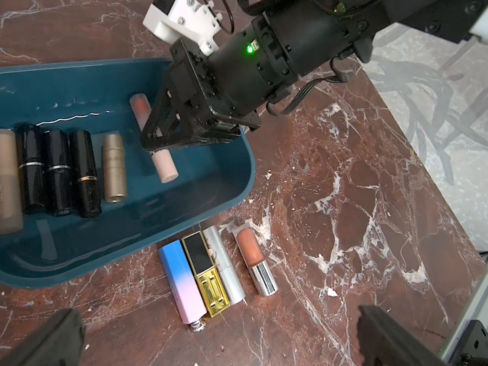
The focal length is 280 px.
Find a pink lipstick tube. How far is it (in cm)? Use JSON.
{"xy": [166, 167], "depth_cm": 29.6}
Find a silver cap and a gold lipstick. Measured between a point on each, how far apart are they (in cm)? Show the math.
Silver cap: at (265, 280), depth ≈ 30.7 cm
Gold lipstick: at (116, 167), depth ≈ 28.1 cm
Difference across the image ≈ 19.1 cm
Depth difference = 30.7 - 28.1 = 2.6 cm
Distance = √(difference across the image² + depth difference²) = √(19.1² + 2.6²) = 19.3 cm
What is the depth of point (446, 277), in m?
0.482
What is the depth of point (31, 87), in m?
0.248
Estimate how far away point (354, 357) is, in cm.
33.9
